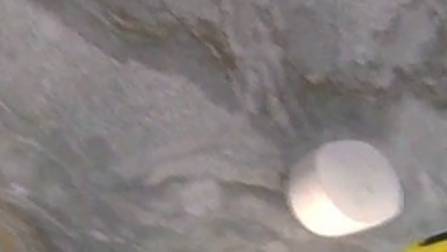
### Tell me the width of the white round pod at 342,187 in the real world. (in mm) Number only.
41

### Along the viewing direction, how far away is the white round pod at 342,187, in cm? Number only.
32.5

